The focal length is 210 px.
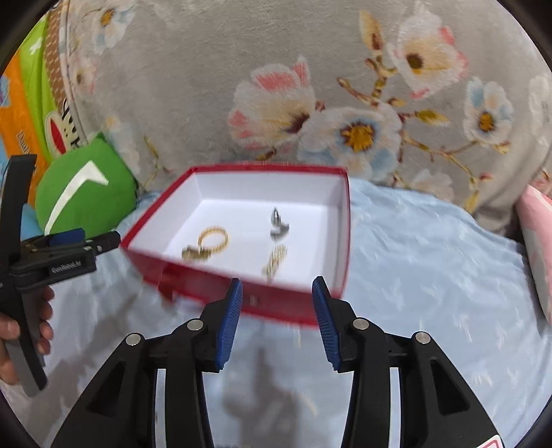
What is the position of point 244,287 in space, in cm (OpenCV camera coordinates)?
(-3.6, 5.9, 22.2)

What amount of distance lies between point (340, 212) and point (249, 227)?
17.5cm

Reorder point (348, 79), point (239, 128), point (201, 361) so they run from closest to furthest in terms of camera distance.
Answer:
point (201, 361)
point (348, 79)
point (239, 128)

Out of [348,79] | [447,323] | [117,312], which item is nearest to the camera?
[447,323]

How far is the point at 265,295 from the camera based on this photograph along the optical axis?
223 mm

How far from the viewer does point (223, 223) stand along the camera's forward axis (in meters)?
0.412

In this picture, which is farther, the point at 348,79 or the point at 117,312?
the point at 348,79

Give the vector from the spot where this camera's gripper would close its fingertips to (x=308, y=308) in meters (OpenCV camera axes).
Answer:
(0.034, 0.049, 0.096)

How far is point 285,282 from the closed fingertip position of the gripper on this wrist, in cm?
18.0

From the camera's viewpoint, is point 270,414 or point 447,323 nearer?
point 270,414

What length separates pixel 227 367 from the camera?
212 mm

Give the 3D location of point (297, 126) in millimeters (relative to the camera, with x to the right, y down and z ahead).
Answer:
(39, -203, 375)

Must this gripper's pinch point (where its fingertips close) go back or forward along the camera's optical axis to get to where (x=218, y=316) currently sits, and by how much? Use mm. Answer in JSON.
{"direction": "back", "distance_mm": 45}

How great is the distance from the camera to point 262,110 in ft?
1.175

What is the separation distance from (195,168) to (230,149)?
87 mm

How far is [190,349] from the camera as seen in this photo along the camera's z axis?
0.062 m

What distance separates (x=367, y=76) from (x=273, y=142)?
0.229m

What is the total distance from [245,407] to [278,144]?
0.443 metres

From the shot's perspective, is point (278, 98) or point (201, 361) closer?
point (201, 361)

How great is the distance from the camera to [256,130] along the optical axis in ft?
1.291

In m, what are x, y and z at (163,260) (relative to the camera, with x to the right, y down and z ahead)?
(-0.142, 0.036, 0.239)

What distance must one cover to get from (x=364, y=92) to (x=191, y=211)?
1.397 ft

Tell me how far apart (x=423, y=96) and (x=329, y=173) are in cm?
24.8

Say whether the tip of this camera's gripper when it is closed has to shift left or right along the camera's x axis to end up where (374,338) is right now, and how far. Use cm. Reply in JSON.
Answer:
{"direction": "right", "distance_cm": 3.5}

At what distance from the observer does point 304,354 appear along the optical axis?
224 millimetres

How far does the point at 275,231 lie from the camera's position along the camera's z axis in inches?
15.04

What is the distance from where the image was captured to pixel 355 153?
1.280 feet
